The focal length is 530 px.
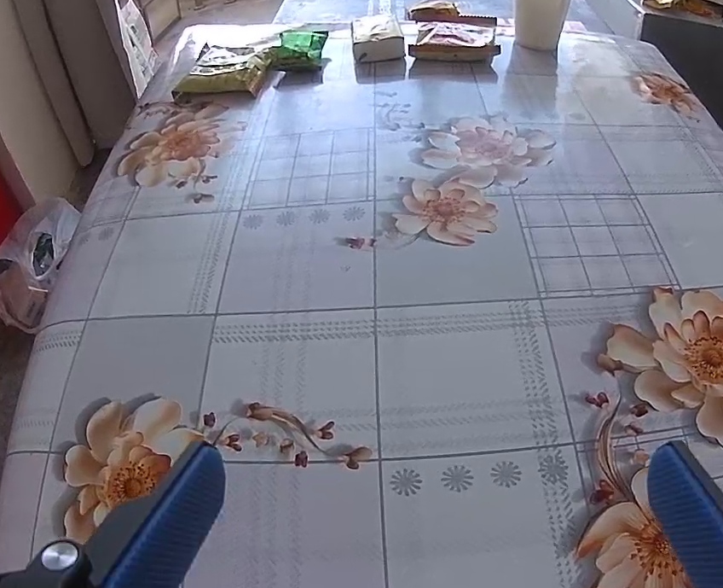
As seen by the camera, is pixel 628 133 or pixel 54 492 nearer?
pixel 54 492

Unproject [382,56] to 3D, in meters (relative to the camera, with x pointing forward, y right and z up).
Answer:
(0.516, 0.017, 0.251)

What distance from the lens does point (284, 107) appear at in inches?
18.69

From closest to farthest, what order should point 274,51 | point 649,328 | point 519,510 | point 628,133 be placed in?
point 519,510
point 649,328
point 628,133
point 274,51

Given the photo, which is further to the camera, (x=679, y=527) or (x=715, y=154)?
(x=715, y=154)

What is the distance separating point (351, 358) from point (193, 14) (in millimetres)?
2284

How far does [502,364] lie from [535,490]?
0.074 meters

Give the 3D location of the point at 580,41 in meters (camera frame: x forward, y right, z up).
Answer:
(0.543, 0.256, 0.310)

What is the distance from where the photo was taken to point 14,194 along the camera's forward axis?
1.085 meters

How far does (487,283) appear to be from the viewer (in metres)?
0.317

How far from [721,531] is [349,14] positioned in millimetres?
818

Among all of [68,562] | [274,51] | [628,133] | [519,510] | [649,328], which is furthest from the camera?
[274,51]

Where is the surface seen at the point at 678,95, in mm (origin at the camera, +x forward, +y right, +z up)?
(457, 332, 218)

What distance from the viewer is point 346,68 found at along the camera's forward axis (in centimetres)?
51.6

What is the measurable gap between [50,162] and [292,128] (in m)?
1.073

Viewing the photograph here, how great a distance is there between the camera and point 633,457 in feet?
0.768

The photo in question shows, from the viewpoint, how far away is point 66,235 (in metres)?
1.038

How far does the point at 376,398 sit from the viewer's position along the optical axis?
0.275m

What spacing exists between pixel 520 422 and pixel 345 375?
0.097 meters

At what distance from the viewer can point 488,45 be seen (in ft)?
1.610

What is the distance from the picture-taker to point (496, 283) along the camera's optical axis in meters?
0.316

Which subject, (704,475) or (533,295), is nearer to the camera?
(704,475)

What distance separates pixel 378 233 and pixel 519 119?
187 mm
